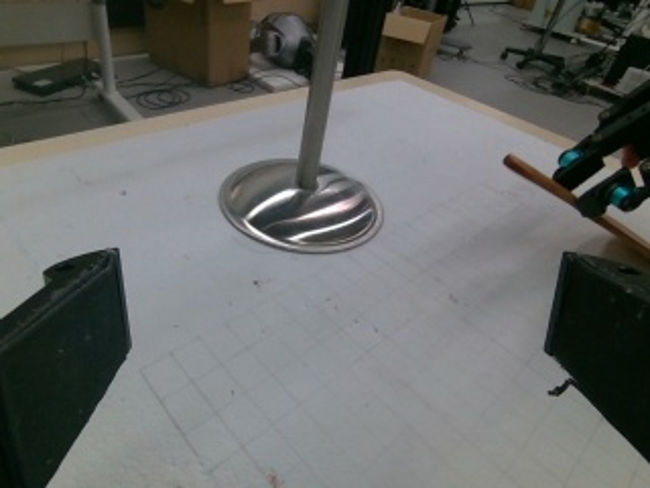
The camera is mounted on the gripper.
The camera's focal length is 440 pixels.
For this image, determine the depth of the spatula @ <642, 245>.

about 408mm

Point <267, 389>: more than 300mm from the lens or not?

no

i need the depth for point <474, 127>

about 619mm

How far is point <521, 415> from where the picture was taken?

about 268mm

